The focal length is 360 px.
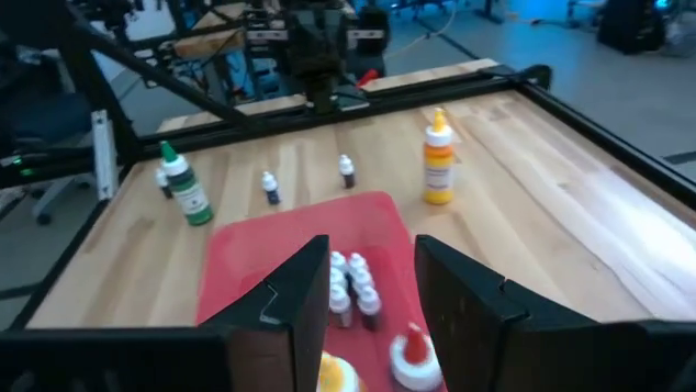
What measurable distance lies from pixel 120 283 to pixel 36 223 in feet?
7.825

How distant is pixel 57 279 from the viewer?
430 millimetres

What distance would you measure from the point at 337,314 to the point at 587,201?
0.323 m

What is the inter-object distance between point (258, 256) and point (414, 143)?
12.54 inches

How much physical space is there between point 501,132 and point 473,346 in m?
0.571

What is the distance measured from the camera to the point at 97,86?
0.590 meters

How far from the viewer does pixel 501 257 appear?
0.366 m

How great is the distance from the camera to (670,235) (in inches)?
14.26

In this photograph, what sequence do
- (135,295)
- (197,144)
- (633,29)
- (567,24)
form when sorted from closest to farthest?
1. (135,295)
2. (197,144)
3. (633,29)
4. (567,24)

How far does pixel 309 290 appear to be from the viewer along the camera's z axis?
0.230ft

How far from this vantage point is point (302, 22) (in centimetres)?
45.0

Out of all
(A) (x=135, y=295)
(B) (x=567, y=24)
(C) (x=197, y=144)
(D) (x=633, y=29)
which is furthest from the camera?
(B) (x=567, y=24)

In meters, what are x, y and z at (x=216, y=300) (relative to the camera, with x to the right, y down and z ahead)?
(-0.131, 0.104, 0.354)

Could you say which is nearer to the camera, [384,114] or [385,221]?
[385,221]

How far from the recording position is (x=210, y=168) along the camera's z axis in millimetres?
601

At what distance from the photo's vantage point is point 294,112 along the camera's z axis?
0.712 meters

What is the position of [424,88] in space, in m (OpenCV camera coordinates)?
(0.159, -0.224, 0.742)

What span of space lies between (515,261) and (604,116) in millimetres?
2338

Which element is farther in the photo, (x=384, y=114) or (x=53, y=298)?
(x=384, y=114)

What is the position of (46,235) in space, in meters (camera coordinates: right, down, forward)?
(-1.737, 0.228, 2.021)

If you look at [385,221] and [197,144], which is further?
[197,144]

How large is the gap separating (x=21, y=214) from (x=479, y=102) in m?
2.845

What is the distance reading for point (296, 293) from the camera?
6.8 centimetres
